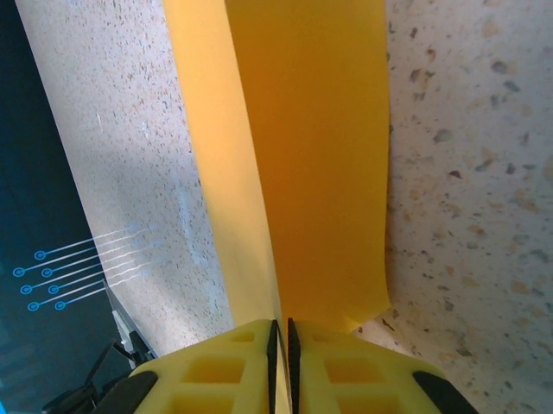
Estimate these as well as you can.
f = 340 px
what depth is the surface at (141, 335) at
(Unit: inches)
20 in.
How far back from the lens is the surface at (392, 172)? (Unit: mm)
79 mm.
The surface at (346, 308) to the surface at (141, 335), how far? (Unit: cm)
50 cm.
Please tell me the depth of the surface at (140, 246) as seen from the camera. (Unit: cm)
32 cm.
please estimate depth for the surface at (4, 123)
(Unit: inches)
22 in.
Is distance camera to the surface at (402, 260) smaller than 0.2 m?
Yes.
